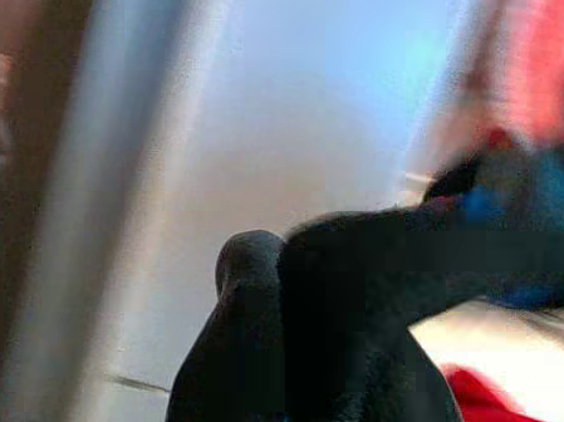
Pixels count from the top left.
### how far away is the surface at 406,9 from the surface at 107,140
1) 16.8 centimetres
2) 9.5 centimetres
1

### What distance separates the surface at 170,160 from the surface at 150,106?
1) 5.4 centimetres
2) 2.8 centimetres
2

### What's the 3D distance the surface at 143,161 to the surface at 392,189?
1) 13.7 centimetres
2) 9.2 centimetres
1

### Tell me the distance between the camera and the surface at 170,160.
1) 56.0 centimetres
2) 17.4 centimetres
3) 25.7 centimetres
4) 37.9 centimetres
3

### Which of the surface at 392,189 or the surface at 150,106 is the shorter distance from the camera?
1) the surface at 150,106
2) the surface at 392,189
1

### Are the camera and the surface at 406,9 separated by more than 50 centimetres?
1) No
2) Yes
1

